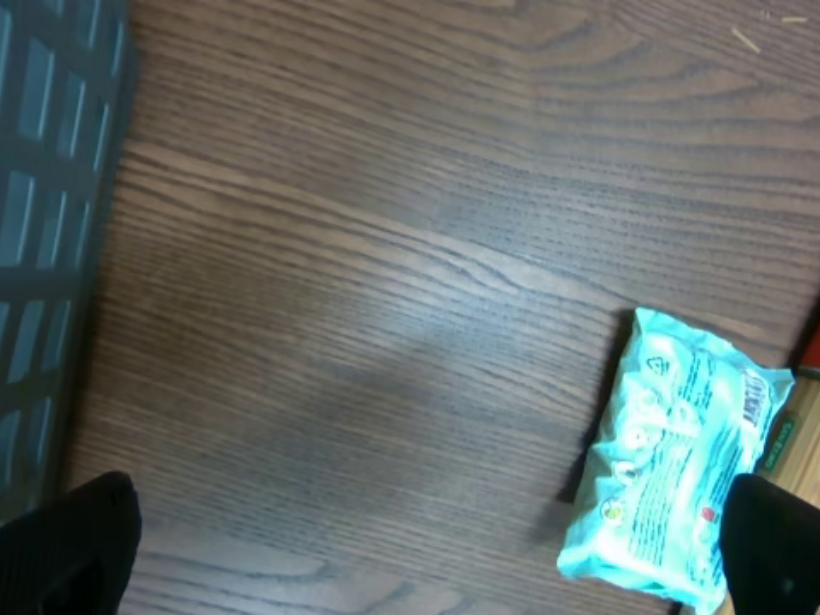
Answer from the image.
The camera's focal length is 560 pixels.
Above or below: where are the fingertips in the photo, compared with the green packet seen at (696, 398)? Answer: below
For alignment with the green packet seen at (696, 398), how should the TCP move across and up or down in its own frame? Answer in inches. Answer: right by 5; down by 3
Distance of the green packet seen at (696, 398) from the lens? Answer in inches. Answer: 10
